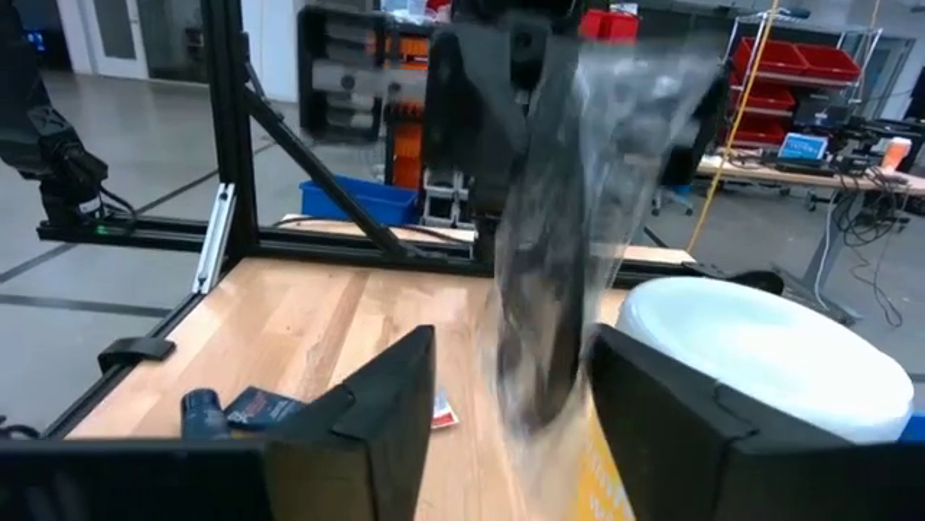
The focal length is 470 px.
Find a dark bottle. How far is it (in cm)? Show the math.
Position in the image: (204, 424)
Edges: (181, 415), (221, 412)
Span in the image = sqrt((221 - 181)**2 + (415 - 412)**2) = 40 px
Actual span ~ 3.0 cm
Depth = focal length * actual span / span in the image = 470 * 3.0 / 40 = 35.2 cm
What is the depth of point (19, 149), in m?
0.573
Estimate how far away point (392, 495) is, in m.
0.069
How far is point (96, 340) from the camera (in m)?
1.767
